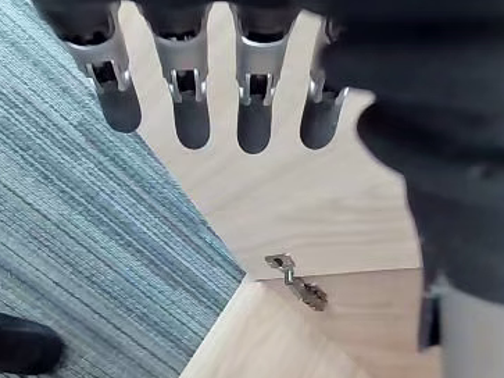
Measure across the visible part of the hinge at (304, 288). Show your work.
Real span ≈ 10.6 cm
Opposite edges: (272, 254), (324, 309)
Span in the image = √((324 - 272)² + (309 - 254)²) = 76 px
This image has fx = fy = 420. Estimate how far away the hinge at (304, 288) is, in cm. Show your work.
Depth = focal length × real span / span in the image = 420 × 10.6 / 76 = 58.6 cm
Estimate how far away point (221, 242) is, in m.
0.716
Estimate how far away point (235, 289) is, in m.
0.715
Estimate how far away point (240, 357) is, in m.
0.618
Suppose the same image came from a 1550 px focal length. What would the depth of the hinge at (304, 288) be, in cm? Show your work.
Depth = focal length × real span / span in the image = 1550 × 10.6 / 76 = 216.2 cm
